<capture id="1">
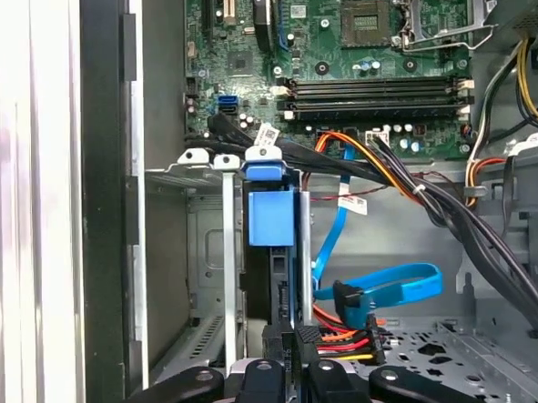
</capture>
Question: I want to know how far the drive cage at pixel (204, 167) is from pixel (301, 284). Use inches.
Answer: The real-world distance between the drive cage at pixel (204, 167) and pixel (301, 284) is approximately 3.0 inches.

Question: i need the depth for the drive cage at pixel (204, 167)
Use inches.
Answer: The camera depth at the drive cage at pixel (204, 167) is 7.1 inches.

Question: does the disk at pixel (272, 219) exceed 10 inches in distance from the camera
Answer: No

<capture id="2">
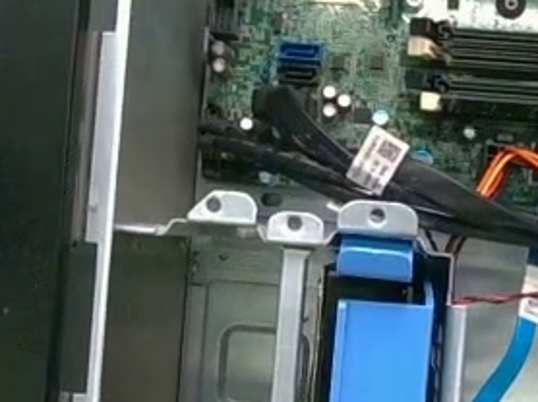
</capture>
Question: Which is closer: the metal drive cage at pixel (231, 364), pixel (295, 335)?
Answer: Between the metal drive cage at pixel (231, 364) and pixel (295, 335), the one that comes first in depth is pixel (295, 335).

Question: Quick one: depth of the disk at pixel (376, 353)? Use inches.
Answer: The camera's distance to the disk at pixel (376, 353) comes out to 6.5 inches.

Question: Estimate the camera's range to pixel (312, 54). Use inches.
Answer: Along the camera's viewing axis, pixel (312, 54) is 12.1 inches out.

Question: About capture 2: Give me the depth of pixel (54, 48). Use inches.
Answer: The camera is separated from pixel (54, 48) by 6.4 inches.

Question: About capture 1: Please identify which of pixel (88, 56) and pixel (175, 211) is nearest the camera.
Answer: Of pixel (88, 56) and pixel (175, 211), the camera is closer to pixel (88, 56).

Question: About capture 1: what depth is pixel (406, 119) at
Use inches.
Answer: Along the camera's viewing axis, pixel (406, 119) is 12.0 inches out.

